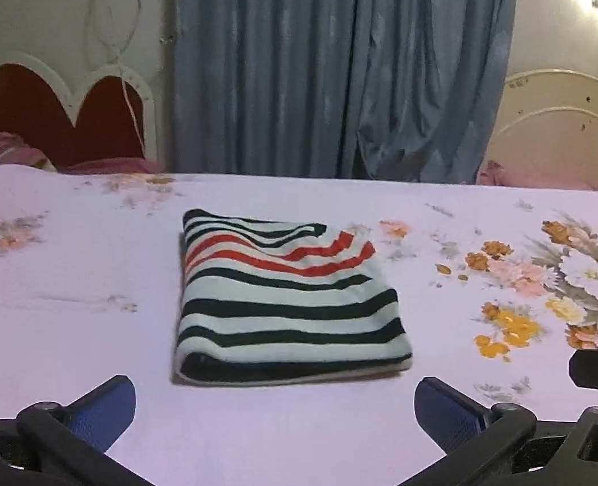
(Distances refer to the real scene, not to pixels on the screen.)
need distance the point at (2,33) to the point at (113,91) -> 0.71 meters
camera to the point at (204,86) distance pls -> 1.70 meters
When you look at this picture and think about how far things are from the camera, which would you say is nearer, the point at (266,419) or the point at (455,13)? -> the point at (266,419)
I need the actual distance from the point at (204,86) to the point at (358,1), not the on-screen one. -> 0.74 meters
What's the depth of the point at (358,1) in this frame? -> 1.58 meters
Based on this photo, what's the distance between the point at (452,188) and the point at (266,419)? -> 0.70 meters
